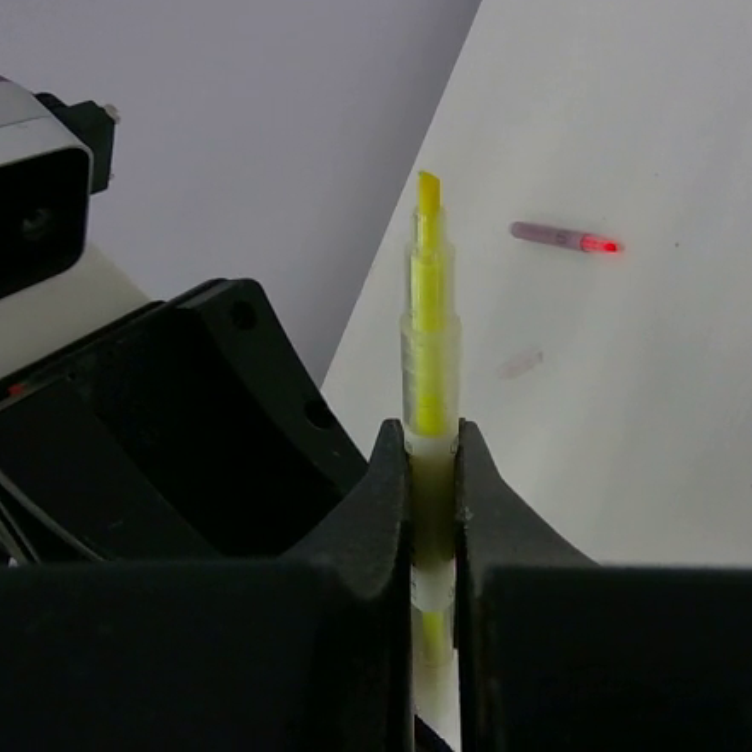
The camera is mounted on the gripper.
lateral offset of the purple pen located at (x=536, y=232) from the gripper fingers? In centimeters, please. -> 6.3 right
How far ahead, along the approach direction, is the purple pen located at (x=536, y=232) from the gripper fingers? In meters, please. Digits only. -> 0.262
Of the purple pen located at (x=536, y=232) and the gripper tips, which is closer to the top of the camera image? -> the purple pen located at (x=536, y=232)
